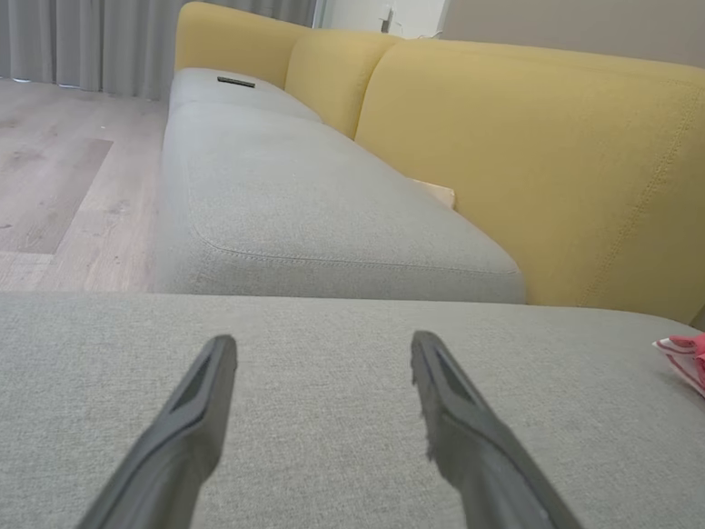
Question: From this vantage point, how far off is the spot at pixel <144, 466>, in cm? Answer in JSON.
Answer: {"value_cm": 6.5}

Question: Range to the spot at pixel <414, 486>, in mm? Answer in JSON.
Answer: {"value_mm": 220}

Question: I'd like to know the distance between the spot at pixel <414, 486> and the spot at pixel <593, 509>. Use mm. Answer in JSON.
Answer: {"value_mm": 103}

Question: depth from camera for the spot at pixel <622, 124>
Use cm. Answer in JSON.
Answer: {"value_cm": 69.8}

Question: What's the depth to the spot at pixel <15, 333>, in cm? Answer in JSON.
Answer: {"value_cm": 26.2}

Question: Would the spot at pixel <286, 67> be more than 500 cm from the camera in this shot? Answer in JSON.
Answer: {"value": false}

